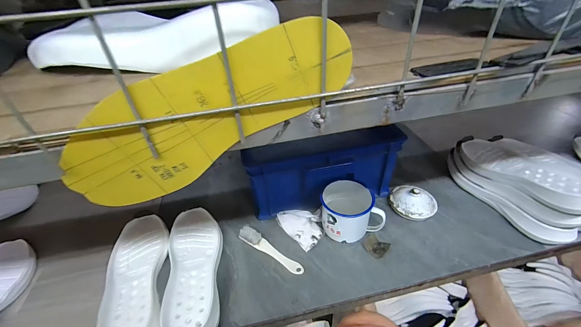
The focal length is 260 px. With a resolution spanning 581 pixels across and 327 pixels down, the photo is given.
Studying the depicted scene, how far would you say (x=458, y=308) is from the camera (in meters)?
0.890

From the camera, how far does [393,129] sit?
0.526 metres

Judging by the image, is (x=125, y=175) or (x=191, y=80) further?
(x=125, y=175)

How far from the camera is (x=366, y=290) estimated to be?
468mm

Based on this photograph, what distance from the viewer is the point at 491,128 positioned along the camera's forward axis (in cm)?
84.3

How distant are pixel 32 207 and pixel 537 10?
1.101 metres

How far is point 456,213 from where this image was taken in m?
0.588

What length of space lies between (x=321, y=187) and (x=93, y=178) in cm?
42.6

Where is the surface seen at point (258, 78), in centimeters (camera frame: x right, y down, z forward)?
(-2.3, -6.1, 18.4)

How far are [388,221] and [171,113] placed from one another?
0.534 m

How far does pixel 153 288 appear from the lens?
0.466 meters

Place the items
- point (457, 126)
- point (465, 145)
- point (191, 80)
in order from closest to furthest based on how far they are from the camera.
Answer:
point (191, 80) → point (465, 145) → point (457, 126)

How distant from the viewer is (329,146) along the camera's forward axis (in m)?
0.525

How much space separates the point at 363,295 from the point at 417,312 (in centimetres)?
59.2

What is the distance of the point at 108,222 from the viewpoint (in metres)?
0.652

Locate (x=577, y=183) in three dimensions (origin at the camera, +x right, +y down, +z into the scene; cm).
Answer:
(55.0, 3.9, 49.0)

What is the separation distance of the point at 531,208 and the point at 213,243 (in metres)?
0.665

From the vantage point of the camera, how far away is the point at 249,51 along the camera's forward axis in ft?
0.559

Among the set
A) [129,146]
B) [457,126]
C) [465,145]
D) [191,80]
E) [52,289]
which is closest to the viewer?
[191,80]

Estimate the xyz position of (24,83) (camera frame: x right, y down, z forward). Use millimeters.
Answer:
(-278, -84, 268)

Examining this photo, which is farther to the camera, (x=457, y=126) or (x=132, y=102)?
(x=457, y=126)

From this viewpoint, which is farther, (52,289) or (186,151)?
(52,289)

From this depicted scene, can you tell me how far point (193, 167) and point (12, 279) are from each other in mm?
626
